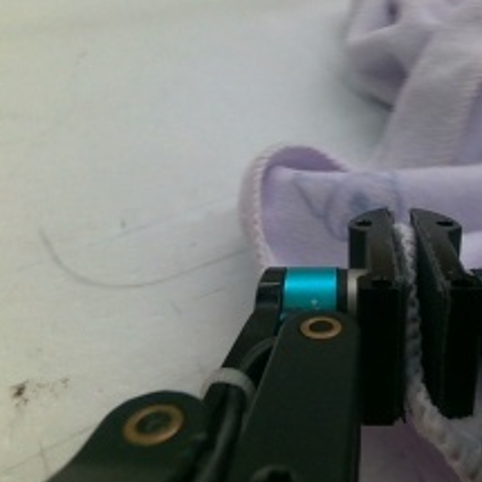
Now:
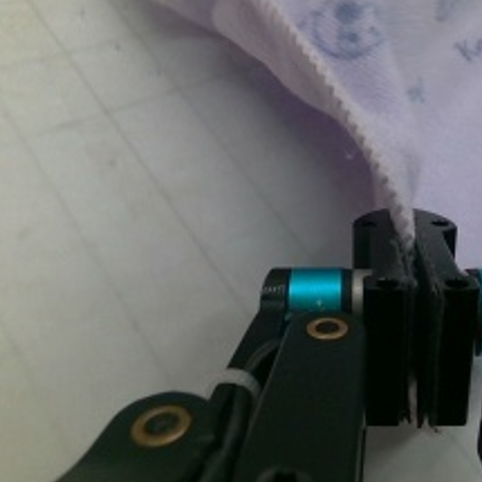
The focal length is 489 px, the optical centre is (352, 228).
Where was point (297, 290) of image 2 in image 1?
moved
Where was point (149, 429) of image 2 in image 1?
on the gripper
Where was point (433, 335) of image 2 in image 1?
on the gripper
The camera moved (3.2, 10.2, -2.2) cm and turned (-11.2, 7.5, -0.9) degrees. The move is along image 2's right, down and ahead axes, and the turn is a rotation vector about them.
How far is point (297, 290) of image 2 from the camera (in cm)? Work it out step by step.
Same point in image 1: it moved, so can't triangulate
Depth ≈ 8.0 cm
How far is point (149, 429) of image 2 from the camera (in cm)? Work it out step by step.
Same point in image 1: it moves with the camera, so can't triangulate
Depth ≈ 5.5 cm
